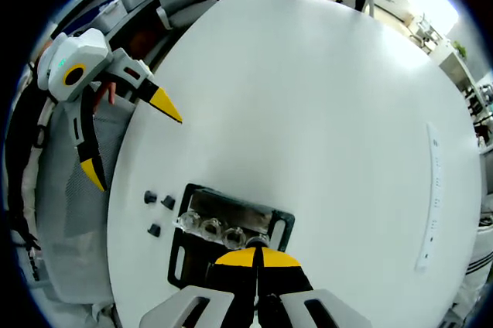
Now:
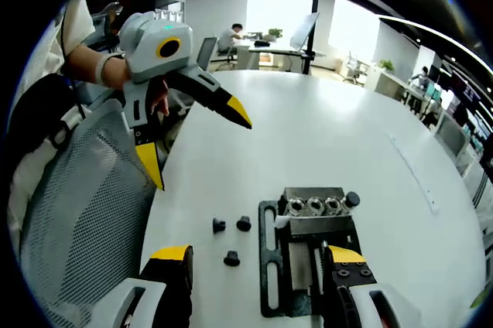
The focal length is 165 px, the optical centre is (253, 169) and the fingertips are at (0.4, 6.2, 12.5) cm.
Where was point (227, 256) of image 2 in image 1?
[150, 228]
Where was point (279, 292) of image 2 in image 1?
[182, 271]
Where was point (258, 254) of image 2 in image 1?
[173, 233]
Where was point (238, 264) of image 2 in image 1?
[158, 237]
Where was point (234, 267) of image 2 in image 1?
[155, 237]
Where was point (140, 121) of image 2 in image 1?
[79, 139]
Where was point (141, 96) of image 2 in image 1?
[77, 113]
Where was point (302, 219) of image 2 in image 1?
[192, 234]
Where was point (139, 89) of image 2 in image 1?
[75, 105]
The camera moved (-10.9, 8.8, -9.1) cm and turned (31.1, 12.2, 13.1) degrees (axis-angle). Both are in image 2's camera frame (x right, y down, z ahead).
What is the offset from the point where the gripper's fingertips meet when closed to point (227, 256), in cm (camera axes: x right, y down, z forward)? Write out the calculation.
Match in image 1: (150, 228)
Lens distortion: too large to triangulate
Depth by eye ≈ 16.8 cm
Right of the camera ≈ -3.0 cm
Down from the camera ≈ 9.9 cm
Offset = (right, down, depth) - fingertips = (-3.0, 9.9, 16.8) - (0.4, 6.2, 12.5) = (-3.4, 3.7, 4.3) cm
Between the fingers? no
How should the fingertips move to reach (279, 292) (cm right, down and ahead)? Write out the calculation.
Match in image 1: (182, 271)
Lens distortion: too large to triangulate
Depth by eye ≈ 14.5 cm
Right of the camera ≈ 2.9 cm
Down from the camera ≈ 13.8 cm
Offset = (right, down, depth) - fingertips = (2.9, 13.8, 14.5) - (0.4, 6.2, 12.5) = (2.5, 7.6, 2.0) cm
Between the fingers? no
